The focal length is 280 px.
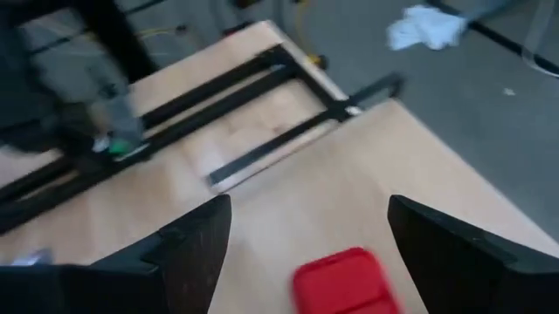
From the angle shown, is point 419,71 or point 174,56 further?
point 174,56

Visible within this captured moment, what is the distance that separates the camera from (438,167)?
244 mm

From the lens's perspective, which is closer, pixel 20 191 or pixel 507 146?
pixel 20 191

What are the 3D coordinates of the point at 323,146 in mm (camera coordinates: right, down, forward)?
(36, -12, 268)

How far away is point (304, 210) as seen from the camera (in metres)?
0.24

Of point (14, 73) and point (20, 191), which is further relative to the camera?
point (20, 191)

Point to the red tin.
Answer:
(344, 281)

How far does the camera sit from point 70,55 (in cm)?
198.0

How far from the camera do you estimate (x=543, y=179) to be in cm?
114.9

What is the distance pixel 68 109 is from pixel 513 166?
59.20 inches

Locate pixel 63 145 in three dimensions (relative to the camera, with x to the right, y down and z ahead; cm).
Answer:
(-29.7, -1.8, 37.4)

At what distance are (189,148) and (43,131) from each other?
0.19 metres

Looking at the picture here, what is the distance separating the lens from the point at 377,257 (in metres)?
0.22

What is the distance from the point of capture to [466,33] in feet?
5.29

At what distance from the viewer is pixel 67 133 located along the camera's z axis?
36.7cm

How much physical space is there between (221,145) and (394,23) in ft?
5.57

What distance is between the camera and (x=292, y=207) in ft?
0.80

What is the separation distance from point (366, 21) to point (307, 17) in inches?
15.07
